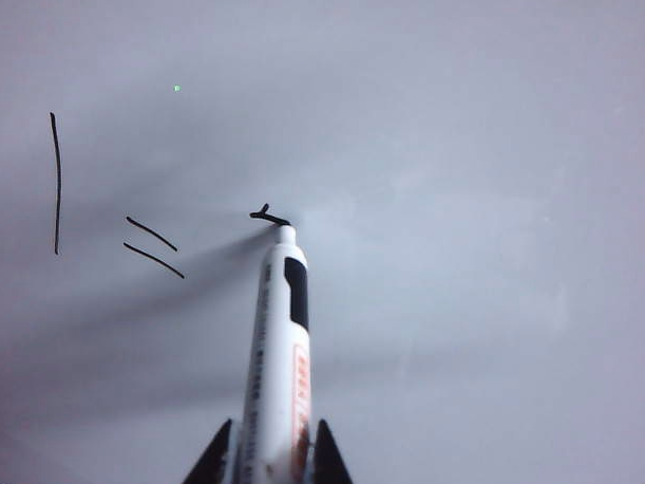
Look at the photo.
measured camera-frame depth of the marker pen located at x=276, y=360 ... 113 mm
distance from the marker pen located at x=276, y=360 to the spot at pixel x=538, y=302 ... 97 mm
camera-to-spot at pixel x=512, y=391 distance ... 182 mm
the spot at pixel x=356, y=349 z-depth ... 197 mm
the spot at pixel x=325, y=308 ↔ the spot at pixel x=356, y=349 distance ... 22 mm
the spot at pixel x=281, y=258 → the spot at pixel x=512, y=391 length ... 104 mm
